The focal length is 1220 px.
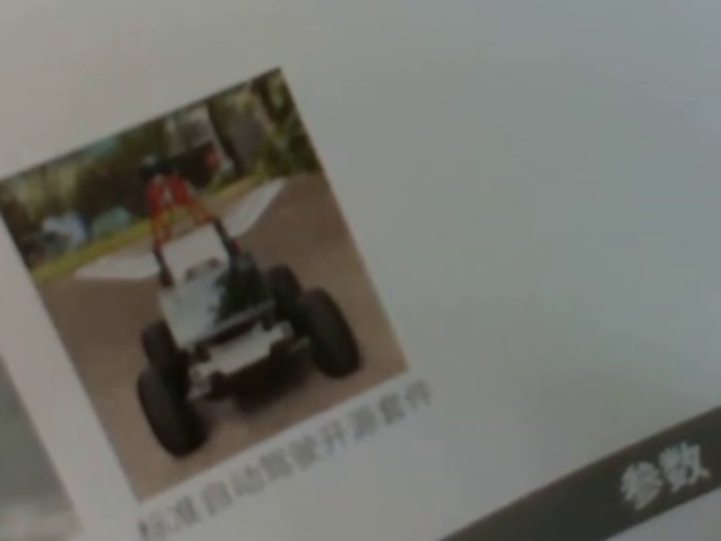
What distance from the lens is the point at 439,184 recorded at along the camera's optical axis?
111 mm

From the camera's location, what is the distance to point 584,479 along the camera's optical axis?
0.113 metres

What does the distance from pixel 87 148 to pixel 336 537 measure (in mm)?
41

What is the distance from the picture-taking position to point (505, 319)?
11.2 centimetres

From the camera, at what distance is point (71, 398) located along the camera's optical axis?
0.108 metres

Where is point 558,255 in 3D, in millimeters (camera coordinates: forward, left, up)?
(112, -18, 1)

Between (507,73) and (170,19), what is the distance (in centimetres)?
3.1

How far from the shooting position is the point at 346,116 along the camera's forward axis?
11.0 centimetres

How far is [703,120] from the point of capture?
0.373 ft

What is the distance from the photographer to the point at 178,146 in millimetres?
109

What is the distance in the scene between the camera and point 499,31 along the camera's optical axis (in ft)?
0.366

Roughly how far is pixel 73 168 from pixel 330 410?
0.031 m

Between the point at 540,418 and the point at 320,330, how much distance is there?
0.073 feet

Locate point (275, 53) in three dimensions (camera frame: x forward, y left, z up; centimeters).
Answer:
(10.9, 0.8, 1.9)

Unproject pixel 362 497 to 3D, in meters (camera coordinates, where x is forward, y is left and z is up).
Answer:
(0.111, 0.000, -0.021)

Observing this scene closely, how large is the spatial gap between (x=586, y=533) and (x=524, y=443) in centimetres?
1.1

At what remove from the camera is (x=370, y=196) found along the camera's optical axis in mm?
110

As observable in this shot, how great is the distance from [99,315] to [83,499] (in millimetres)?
16
